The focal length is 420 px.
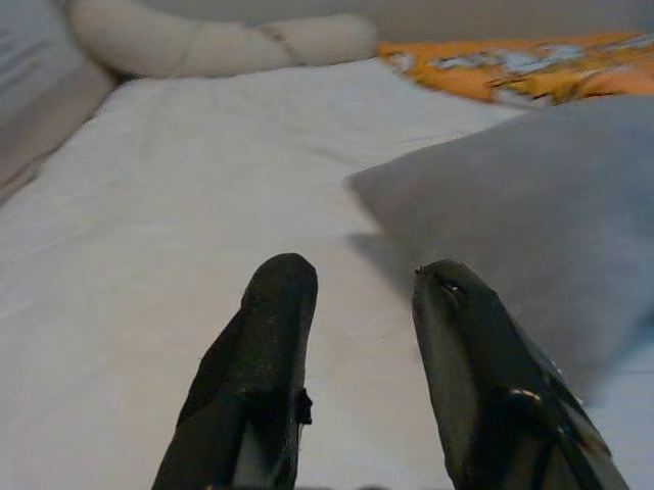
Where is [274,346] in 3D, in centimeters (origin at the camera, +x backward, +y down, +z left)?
(-6.5, 1.6, 0.9)

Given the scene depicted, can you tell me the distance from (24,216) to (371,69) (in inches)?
31.36

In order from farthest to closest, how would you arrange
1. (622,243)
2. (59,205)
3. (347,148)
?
(347,148) > (59,205) > (622,243)

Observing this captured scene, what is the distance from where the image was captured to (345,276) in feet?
1.376

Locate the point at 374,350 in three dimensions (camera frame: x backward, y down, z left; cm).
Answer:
(-34.5, 8.8, -3.5)

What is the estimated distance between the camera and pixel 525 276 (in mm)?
254

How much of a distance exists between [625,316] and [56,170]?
0.730 m

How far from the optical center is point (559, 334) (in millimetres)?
236

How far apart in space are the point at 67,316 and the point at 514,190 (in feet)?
1.298

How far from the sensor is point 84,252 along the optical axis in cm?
45.8

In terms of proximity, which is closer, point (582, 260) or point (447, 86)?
point (582, 260)

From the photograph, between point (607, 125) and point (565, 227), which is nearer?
point (565, 227)

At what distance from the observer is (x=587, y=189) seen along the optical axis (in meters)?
0.261

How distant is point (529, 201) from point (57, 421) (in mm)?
365

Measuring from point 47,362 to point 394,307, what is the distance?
29.9cm

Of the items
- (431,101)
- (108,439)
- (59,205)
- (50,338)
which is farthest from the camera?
(431,101)

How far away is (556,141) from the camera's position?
30.6cm

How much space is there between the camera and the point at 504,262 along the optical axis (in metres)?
0.266

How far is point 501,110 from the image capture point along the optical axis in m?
0.798

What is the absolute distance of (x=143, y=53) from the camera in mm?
959

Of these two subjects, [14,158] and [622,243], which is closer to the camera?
[622,243]

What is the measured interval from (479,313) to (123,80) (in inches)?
45.53

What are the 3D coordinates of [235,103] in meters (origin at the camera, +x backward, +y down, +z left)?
(-0.857, -0.294, 0.200)
